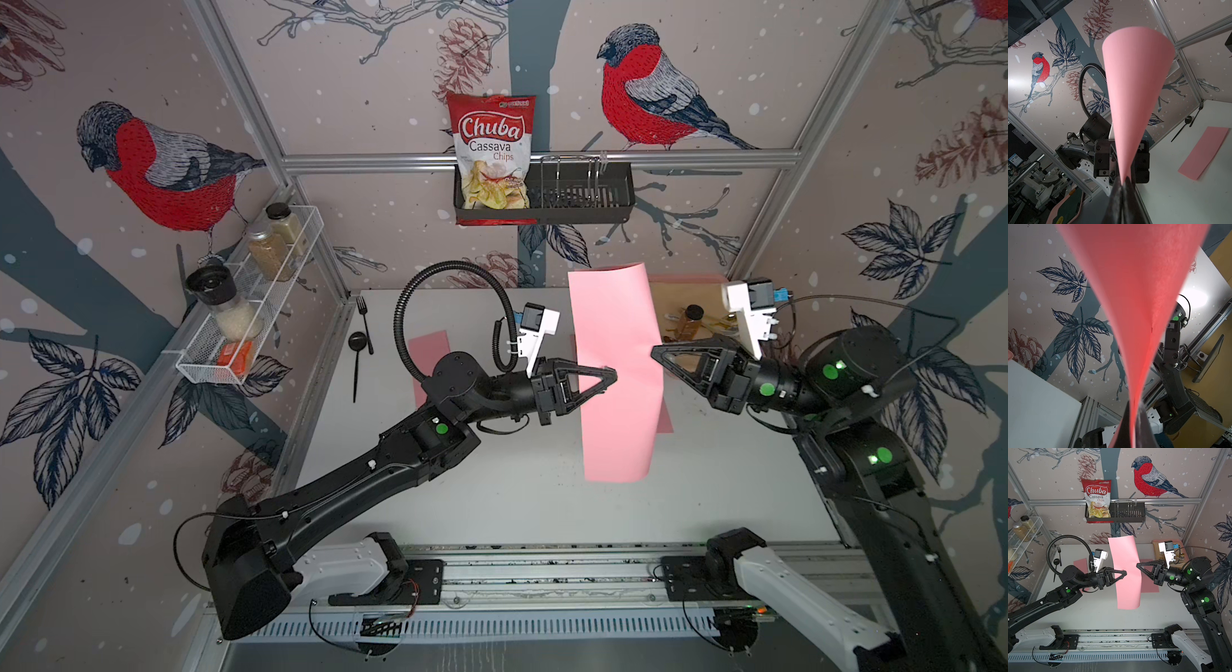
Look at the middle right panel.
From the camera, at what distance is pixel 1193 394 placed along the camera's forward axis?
0.64 m

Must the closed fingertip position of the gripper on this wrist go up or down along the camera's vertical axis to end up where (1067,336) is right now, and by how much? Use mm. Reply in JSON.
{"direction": "up", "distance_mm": 49}

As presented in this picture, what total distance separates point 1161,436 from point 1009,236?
903 millimetres

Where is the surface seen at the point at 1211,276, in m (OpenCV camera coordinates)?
(0.464, -0.285, 0.585)

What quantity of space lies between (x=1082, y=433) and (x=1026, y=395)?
262 millimetres

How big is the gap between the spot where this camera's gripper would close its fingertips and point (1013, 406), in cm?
55.6

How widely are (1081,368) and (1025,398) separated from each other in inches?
9.44

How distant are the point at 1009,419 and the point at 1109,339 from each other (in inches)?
17.06

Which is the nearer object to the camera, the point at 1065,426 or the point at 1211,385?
the point at 1065,426

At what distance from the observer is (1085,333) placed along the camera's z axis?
0.65 m

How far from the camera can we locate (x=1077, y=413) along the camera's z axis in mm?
609

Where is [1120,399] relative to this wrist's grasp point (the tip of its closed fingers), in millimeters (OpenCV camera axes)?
(-5, 300, 653)

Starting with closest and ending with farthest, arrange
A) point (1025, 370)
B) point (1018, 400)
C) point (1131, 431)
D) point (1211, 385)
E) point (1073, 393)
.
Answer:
1. point (1131, 431)
2. point (1018, 400)
3. point (1025, 370)
4. point (1073, 393)
5. point (1211, 385)

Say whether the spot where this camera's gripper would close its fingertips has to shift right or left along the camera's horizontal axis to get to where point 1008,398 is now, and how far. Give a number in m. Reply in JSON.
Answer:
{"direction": "left", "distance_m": 0.391}

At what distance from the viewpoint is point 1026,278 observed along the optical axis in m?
0.59

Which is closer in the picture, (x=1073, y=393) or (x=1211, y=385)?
(x=1073, y=393)

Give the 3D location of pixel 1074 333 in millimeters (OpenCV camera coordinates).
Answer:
(-216, -11, 651)

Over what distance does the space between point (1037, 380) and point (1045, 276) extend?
0.43 meters

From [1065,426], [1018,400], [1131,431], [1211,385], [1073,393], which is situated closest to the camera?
[1131,431]

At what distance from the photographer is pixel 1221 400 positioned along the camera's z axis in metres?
0.82

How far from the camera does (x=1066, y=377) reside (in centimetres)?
70.7

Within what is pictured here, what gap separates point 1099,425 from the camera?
0.63 metres

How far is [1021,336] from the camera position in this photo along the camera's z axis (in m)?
0.65

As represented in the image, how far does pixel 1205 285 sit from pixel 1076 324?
2.226ft

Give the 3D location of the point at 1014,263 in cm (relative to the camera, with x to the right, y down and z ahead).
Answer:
(-44.0, -28.6, 57.6)

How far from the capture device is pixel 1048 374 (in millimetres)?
699
